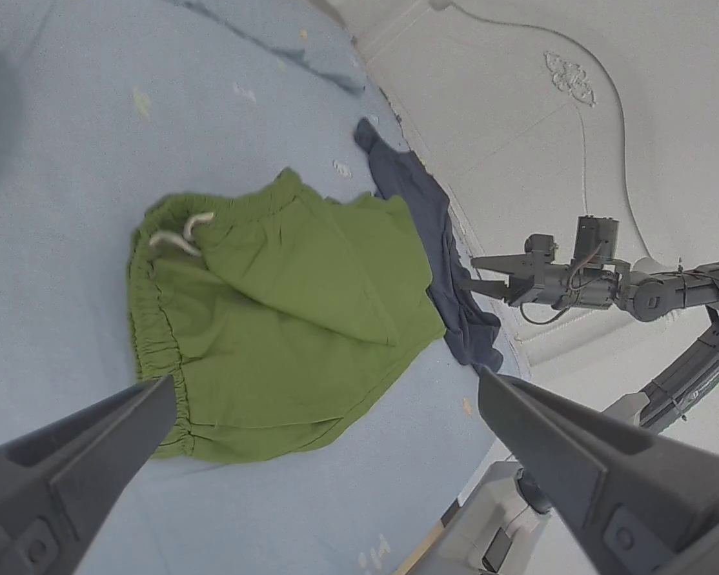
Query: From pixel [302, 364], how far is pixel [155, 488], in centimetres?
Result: Around 16.6 centimetres
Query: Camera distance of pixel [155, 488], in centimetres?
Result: Around 19.2 centimetres
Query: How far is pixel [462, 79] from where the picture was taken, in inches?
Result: Around 38.9 inches
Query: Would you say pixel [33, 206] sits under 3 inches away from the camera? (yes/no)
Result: No
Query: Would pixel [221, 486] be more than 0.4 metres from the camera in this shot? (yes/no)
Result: No
